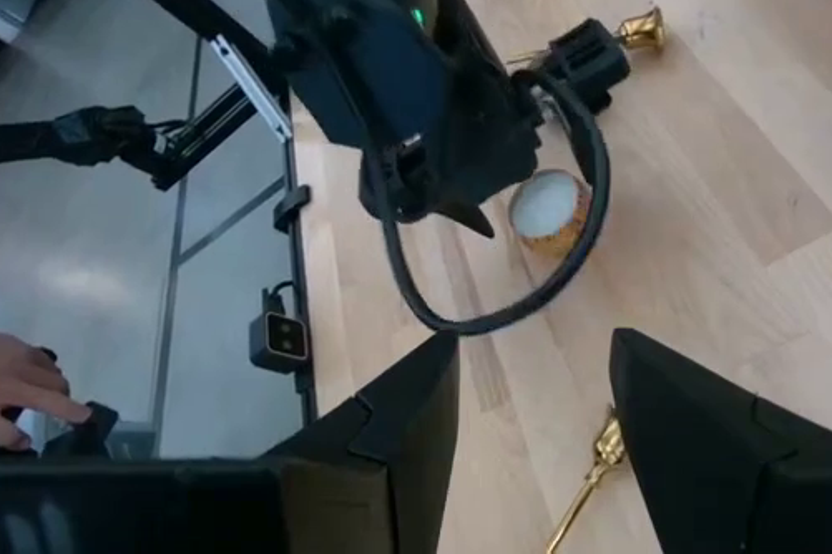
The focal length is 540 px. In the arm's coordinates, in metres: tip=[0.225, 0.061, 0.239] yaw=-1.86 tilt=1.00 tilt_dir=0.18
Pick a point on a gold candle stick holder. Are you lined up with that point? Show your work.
Gold candle stick holder: pixel (610, 453)
Spot straight below the gripper: (761, 471)
Gap right in the image ≈ -0.081 m
Gap up in the image ≈ 0.015 m
Image right, in the arm's axes = (cos(yaw), sin(yaw)) = (cos(-1.86), sin(-1.86)) = (-0.285, -0.958)
Image up, in the arm's axes = (-sin(yaw), cos(yaw)) = (0.958, -0.285)
Move = gap right · image right + gap up · image up = -0.081 · (-0.285, -0.958) + 0.015 · (0.958, -0.285) = (0.037, 0.073) m
New position = tip + move = (0.225, 0.061) + (0.037, 0.073) = (0.262, 0.134) m
Length of the move = √(0.037² + 0.073²) = 0.082 m
Lined up (within 0.02 m)? 0.082 ≥ 0.02, so no
